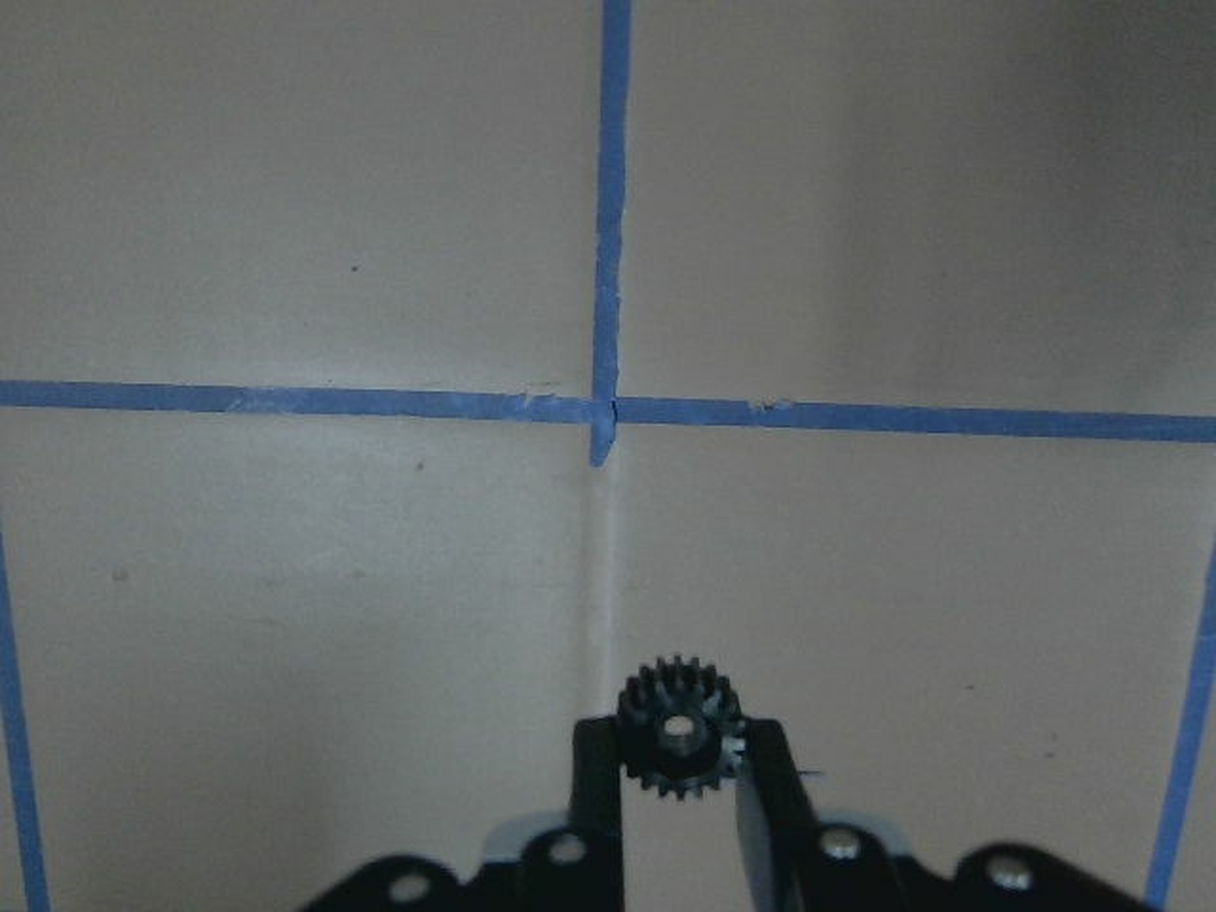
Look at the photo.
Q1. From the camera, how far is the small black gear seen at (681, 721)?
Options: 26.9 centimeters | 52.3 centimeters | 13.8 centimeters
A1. 13.8 centimeters

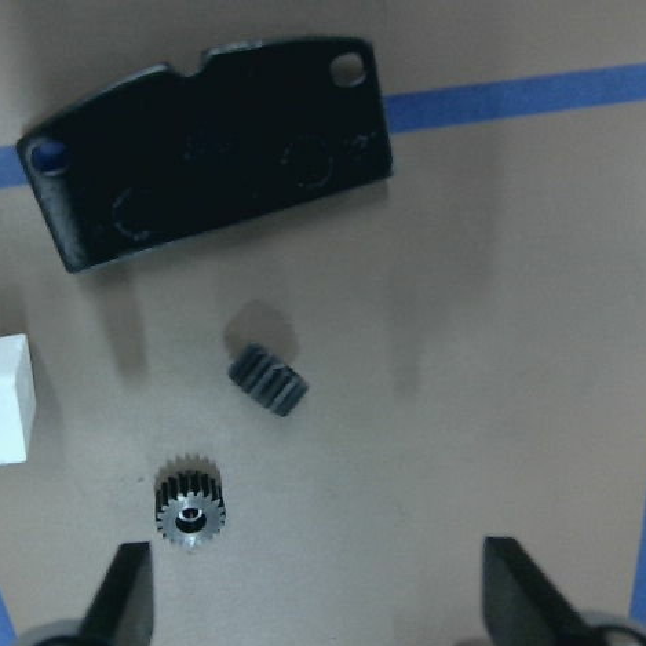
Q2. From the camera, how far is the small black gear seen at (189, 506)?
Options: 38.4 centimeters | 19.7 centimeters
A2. 19.7 centimeters

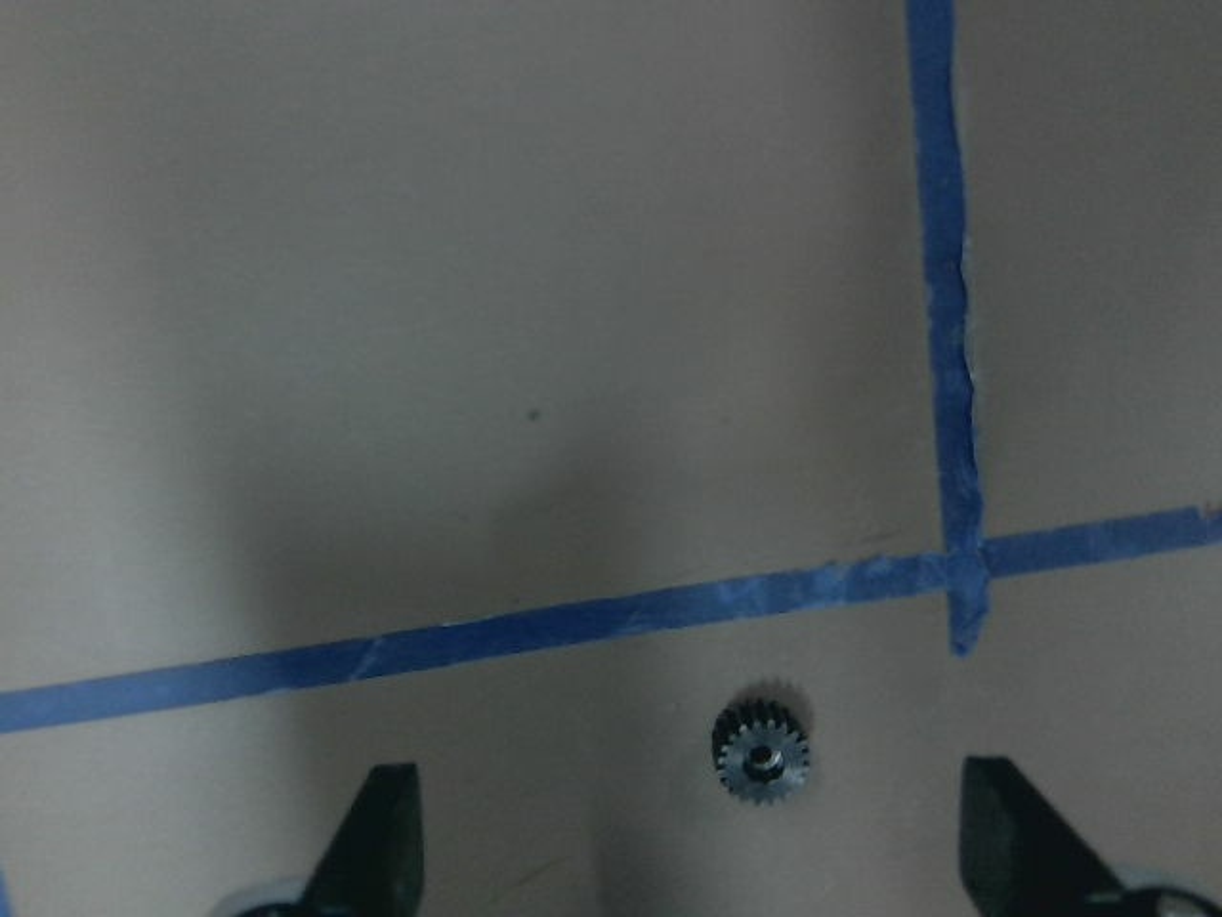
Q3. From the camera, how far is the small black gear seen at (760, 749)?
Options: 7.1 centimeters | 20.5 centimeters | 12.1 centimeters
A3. 20.5 centimeters

